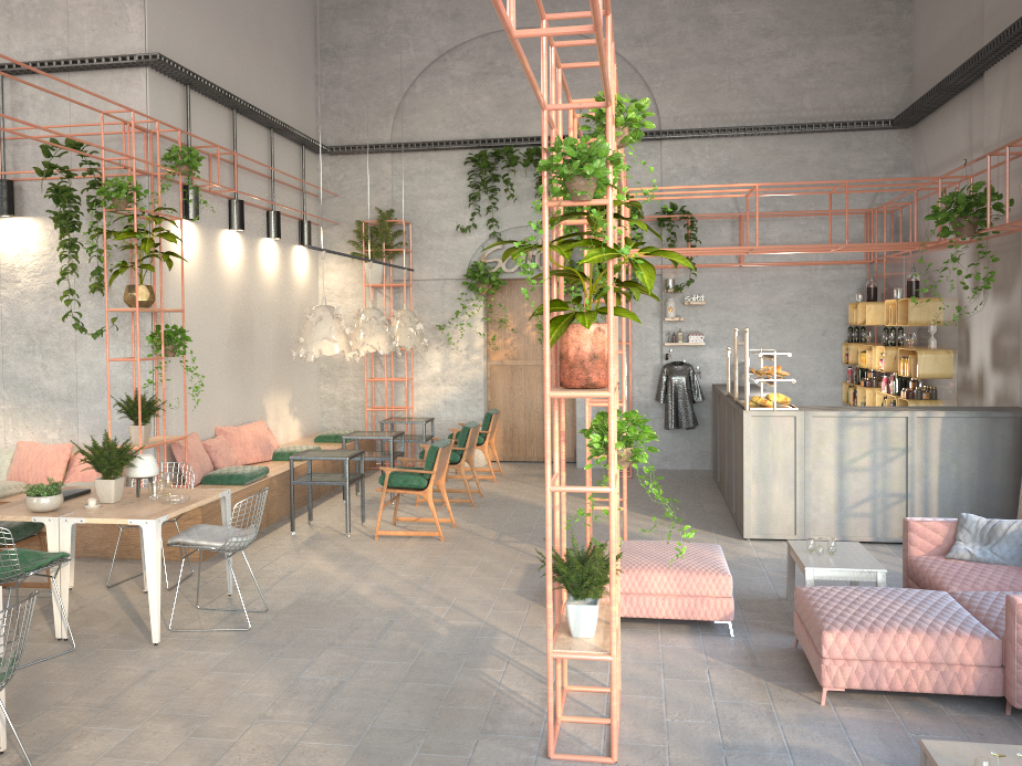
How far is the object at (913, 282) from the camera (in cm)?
1053.2
